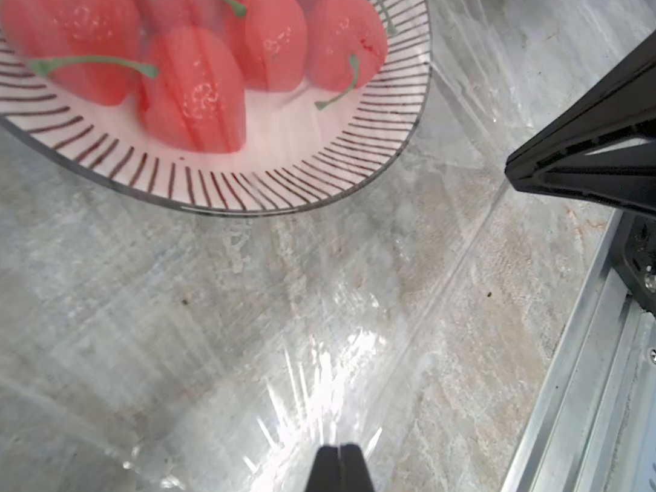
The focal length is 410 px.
(1) How far does the camera sit from pixel 371,339, in cm?
Solution: Along the camera's viewing axis, pixel 371,339 is 18.4 centimetres out.
(2) For pixel 169,267 and pixel 538,78, which is farther from the camera?
Solution: Of pixel 169,267 and pixel 538,78, the more remote from the camera is pixel 538,78.
(3) how much farther is pixel 538,478 compared to pixel 71,270
(in cm)
Solution: The distance from the camera to pixel 538,478 exceeds that to pixel 71,270 by 7.6 centimetres.
(4) From where the camera sits, does pixel 454,324 lie nearer than pixel 115,446?
Solution: No
